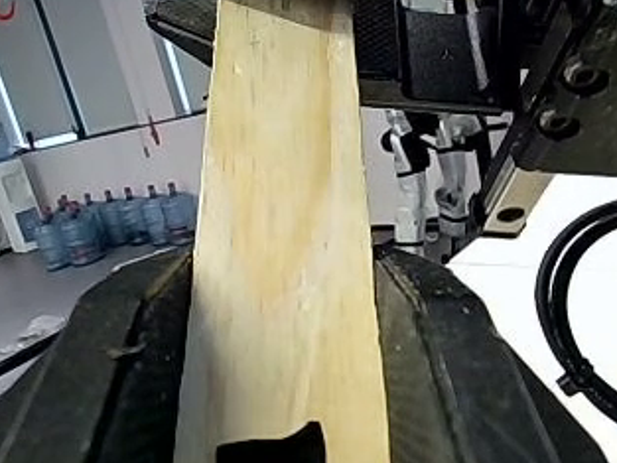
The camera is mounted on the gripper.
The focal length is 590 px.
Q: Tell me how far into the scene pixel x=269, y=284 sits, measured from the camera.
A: 8.8 cm
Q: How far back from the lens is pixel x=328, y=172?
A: 9.6 cm
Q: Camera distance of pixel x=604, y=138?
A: 12.0 cm
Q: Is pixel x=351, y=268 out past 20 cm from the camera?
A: no
